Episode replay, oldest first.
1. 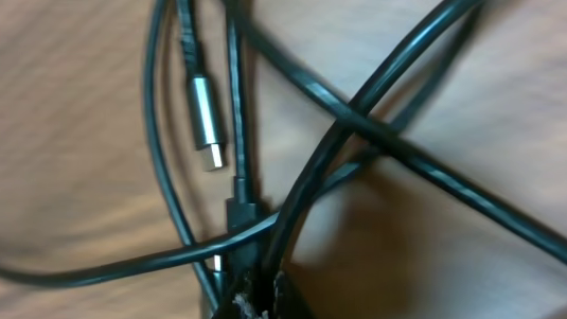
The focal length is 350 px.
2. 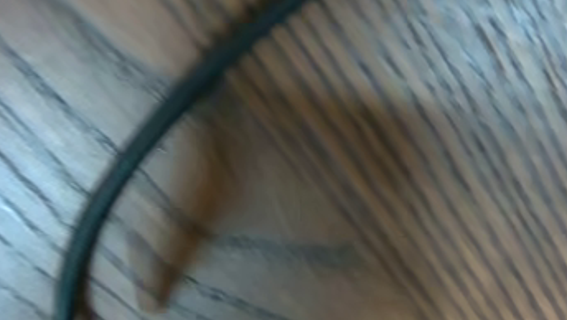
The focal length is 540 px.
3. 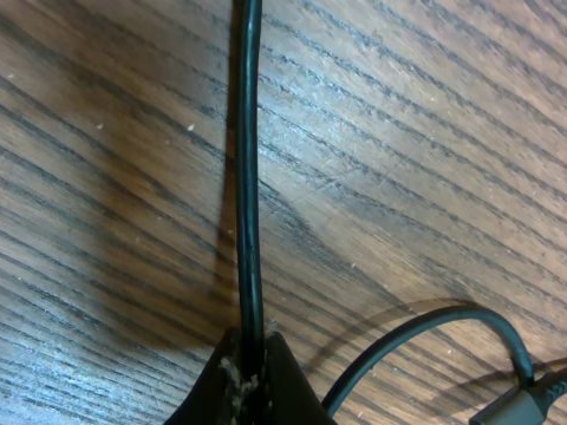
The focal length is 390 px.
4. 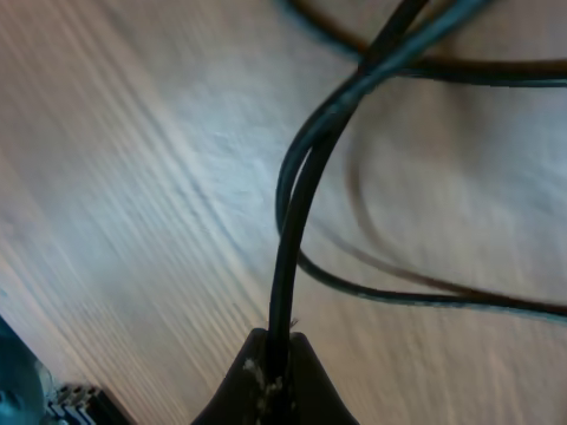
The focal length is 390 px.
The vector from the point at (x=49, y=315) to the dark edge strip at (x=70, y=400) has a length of 8.1 cm.
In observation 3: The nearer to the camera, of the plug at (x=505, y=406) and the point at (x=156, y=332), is the point at (x=156, y=332).
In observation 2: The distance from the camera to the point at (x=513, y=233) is 9.9 cm.
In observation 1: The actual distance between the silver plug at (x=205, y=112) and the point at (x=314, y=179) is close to 4.1 cm.
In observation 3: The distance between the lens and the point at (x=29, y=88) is 7.6 cm.
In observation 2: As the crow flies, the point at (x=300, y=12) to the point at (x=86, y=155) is 4.4 cm.
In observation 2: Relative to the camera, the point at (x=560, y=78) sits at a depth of 8.8 cm.
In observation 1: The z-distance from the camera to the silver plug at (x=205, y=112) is 10.7 cm.
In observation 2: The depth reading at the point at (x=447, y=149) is 9.3 cm.
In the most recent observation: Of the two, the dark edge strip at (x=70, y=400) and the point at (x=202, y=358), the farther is the dark edge strip at (x=70, y=400).
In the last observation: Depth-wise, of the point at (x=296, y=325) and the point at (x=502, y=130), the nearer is the point at (x=502, y=130).
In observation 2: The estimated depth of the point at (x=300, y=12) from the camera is 8.6 cm.
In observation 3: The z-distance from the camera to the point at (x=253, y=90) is 8.5 cm.
